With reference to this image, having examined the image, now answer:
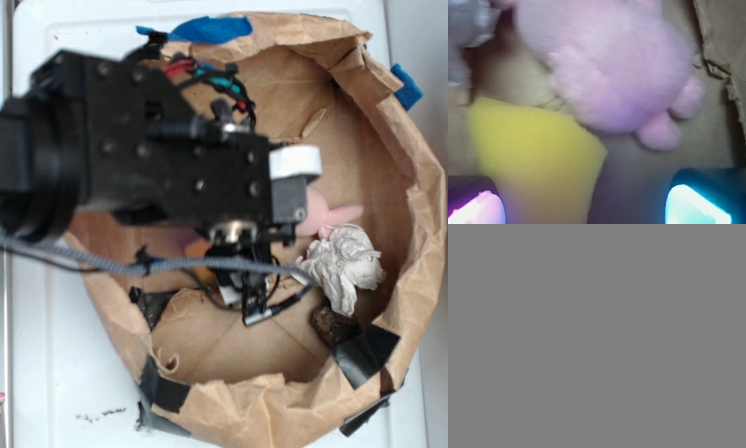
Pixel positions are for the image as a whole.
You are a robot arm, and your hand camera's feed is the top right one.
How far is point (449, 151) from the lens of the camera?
8.7 centimetres

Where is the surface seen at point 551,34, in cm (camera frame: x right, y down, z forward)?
(-1.4, -2.4, 6.7)

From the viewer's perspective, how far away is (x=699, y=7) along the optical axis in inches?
3.60

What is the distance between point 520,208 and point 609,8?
0.08 meters

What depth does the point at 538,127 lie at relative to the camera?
8.6 centimetres

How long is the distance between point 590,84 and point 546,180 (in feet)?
0.14

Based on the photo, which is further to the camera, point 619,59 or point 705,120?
point 705,120

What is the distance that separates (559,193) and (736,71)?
0.09 metres

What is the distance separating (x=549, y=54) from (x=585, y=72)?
1.5 centimetres

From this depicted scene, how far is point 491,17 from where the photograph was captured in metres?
0.07

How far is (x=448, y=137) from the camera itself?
0.285 ft

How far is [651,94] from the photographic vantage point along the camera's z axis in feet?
0.22

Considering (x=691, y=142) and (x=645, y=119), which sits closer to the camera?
(x=645, y=119)

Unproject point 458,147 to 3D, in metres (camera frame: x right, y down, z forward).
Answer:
(-0.058, 0.015, 0.087)

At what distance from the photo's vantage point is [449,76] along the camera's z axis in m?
0.06

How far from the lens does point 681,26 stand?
98mm

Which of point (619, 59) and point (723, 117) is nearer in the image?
point (619, 59)
